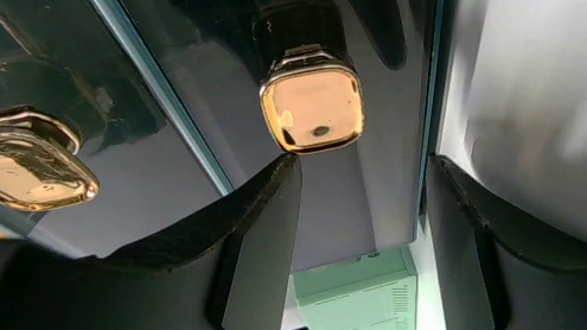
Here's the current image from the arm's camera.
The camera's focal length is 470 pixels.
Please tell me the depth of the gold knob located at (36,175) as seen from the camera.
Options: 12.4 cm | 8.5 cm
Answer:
12.4 cm
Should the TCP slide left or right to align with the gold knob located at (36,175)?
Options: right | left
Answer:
left
